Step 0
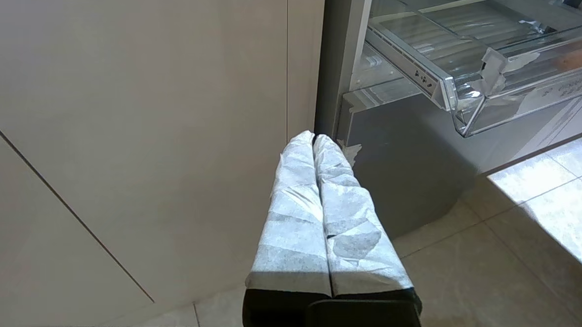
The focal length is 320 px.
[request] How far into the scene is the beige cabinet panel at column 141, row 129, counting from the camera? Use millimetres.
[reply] 536 millimeters
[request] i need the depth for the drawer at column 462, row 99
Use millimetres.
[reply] 497 millimeters
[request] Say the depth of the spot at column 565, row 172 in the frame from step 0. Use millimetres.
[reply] 1566 millimeters
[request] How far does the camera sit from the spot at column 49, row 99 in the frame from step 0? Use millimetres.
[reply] 439 millimeters
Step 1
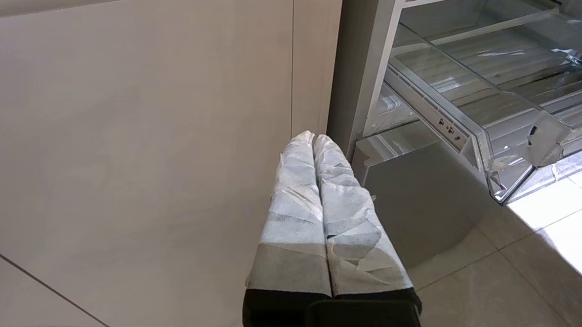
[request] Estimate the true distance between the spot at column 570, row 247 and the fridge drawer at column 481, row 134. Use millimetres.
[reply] 1272 millimeters
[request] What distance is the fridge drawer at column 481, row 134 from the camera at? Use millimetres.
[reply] 424 millimeters
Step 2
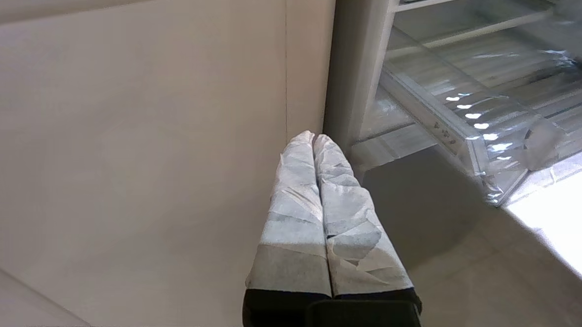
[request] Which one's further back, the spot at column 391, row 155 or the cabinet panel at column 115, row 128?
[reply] The spot at column 391, row 155
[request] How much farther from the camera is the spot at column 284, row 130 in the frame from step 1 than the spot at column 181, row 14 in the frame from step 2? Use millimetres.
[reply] 190 millimeters
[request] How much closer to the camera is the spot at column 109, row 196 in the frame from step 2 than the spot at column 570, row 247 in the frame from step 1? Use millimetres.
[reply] 861 millimeters
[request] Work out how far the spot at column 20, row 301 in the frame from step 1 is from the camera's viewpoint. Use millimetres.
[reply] 523 millimeters
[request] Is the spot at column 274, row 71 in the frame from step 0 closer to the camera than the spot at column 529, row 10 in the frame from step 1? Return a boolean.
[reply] True
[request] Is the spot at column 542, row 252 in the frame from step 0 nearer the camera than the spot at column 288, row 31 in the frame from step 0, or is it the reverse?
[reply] The spot at column 288, row 31 in the frame from step 0
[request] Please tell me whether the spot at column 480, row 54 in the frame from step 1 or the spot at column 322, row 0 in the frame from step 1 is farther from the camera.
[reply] The spot at column 480, row 54 in the frame from step 1
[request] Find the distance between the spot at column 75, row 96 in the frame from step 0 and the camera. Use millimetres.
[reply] 452 millimeters
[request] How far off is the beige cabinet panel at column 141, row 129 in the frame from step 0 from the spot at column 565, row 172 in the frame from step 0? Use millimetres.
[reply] 1850 millimeters
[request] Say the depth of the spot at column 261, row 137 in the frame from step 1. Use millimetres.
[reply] 499 millimeters
